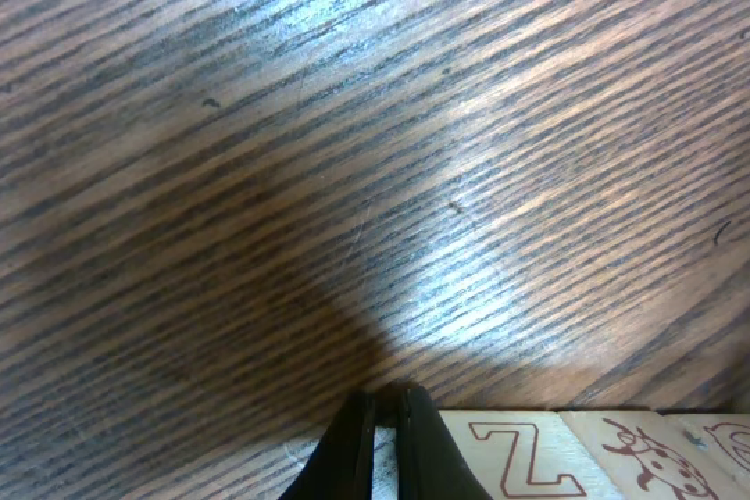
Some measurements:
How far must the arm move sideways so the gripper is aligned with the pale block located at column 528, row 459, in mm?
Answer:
30 mm right
